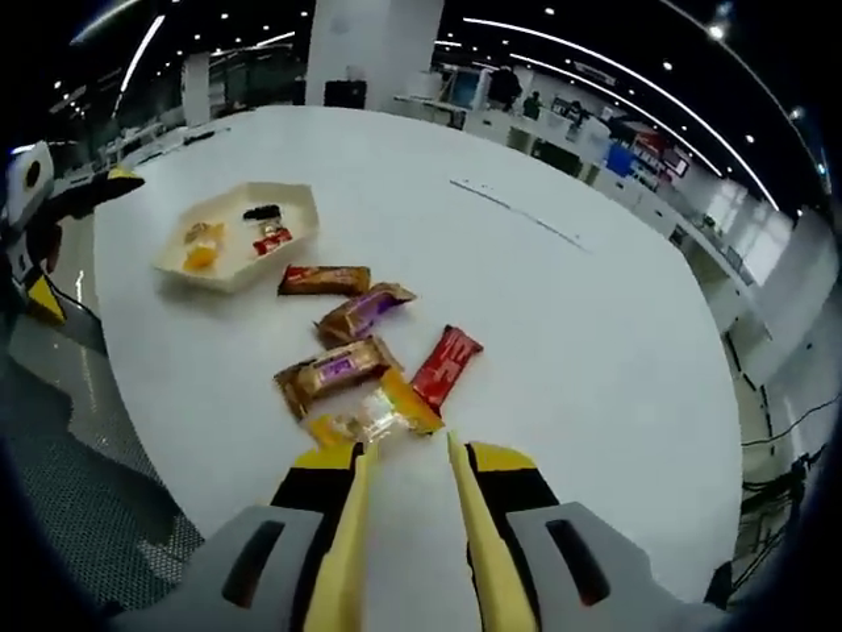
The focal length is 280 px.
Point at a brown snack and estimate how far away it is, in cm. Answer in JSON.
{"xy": [361, 361], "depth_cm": 18.6}
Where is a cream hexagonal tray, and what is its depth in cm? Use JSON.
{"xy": [299, 210], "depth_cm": 32.1}
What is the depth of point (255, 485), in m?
0.134
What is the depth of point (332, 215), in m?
0.337
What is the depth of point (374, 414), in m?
0.161
